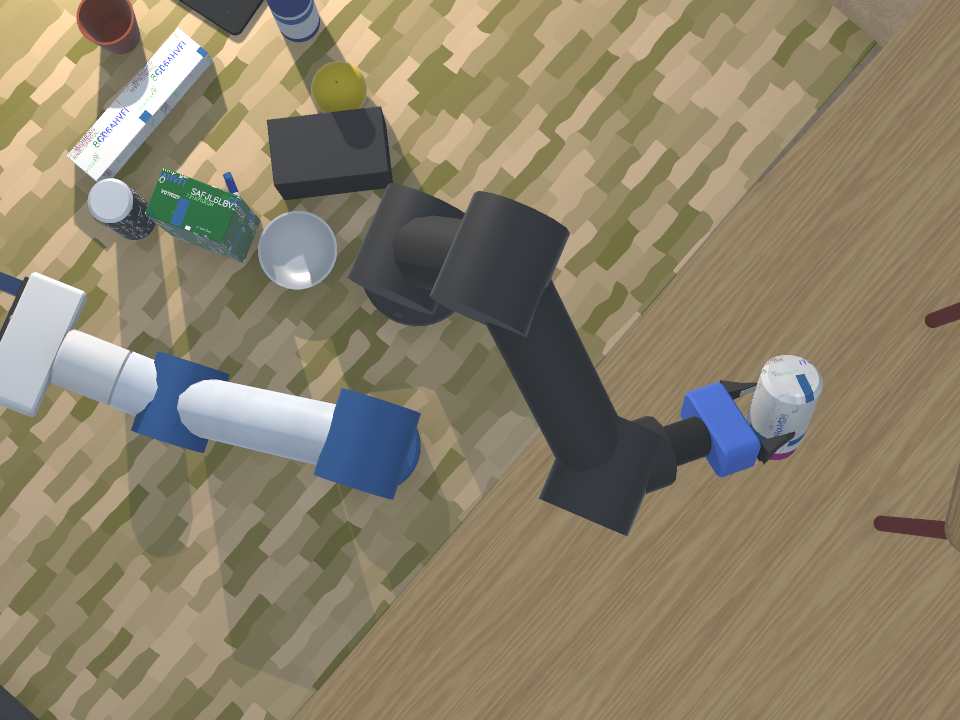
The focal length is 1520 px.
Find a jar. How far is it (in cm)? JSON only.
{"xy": [785, 401], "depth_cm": 168.4}
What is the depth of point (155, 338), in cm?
189.4
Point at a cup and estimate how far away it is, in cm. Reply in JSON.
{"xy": [109, 24], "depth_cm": 192.1}
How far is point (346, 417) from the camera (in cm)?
153.2
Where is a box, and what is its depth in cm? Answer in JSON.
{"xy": [203, 215], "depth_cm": 174.3}
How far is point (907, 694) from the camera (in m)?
2.711
